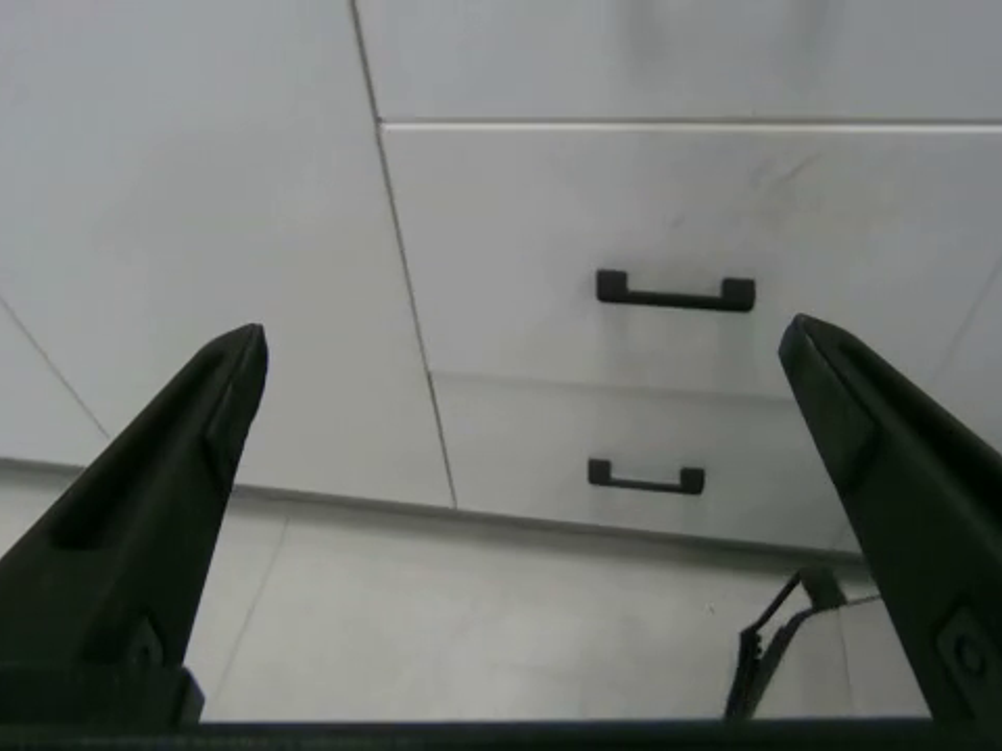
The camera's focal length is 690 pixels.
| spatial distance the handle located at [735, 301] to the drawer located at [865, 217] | 8.8 cm |
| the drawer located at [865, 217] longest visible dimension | 37.8 cm |
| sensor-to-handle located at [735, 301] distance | 45.4 cm |
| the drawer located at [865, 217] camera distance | 41.7 cm |
